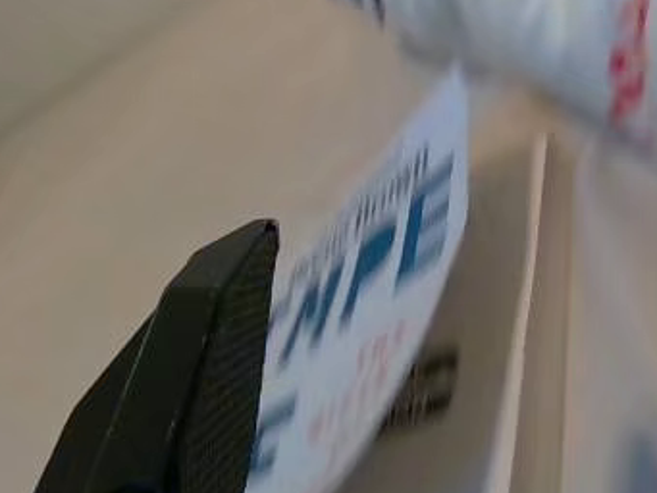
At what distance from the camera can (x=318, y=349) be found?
247 millimetres

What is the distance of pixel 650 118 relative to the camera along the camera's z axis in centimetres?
19.1

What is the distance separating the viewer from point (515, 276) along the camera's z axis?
0.208 metres

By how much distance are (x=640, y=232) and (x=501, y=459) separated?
2.49 inches

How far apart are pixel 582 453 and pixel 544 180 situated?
9.3 centimetres

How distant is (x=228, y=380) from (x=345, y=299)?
0.165 m

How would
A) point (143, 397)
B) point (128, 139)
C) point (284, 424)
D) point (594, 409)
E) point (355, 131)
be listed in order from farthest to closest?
point (128, 139) > point (355, 131) > point (284, 424) > point (594, 409) > point (143, 397)

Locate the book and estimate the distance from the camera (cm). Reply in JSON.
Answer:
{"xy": [370, 299], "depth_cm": 23.5}

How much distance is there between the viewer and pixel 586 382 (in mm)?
168

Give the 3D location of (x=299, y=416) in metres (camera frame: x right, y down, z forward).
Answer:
(-0.007, 0.047, 0.226)

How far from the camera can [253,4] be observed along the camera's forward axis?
770 millimetres

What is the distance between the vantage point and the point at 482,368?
19.5cm

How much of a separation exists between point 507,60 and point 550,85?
0.87 inches

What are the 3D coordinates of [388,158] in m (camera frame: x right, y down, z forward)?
(0.022, -0.033, 0.287)

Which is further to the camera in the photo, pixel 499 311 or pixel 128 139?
pixel 128 139

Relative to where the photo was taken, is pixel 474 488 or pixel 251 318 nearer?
pixel 251 318

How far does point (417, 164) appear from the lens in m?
0.259

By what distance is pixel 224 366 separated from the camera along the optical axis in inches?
3.42
